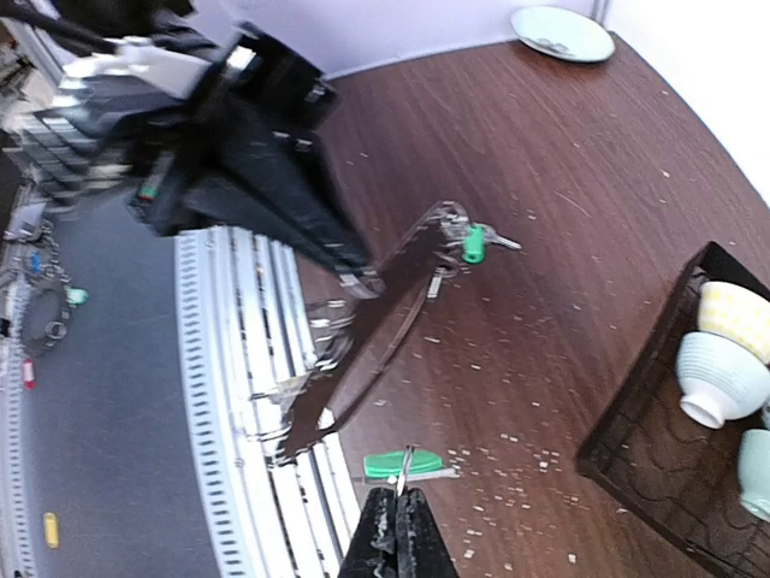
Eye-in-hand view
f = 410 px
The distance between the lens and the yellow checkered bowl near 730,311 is 29 cm.
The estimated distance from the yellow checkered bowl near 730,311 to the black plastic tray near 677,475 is 17 cm.
